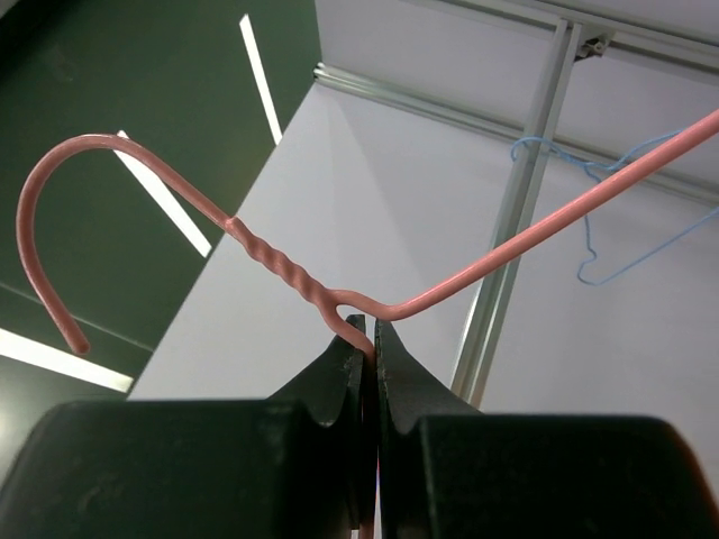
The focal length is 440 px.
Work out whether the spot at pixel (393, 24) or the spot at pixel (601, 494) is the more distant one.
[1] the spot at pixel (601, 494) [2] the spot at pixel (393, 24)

[2] the spot at pixel (393, 24)

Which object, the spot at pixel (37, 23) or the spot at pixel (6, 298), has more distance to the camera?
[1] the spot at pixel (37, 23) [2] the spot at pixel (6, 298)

[1] the spot at pixel (37, 23)

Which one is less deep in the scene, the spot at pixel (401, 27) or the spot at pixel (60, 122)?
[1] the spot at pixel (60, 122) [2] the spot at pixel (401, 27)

[2] the spot at pixel (401, 27)

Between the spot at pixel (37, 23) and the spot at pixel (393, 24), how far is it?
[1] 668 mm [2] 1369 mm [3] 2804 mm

[2] 1369 mm

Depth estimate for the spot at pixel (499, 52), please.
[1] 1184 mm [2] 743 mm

[2] 743 mm

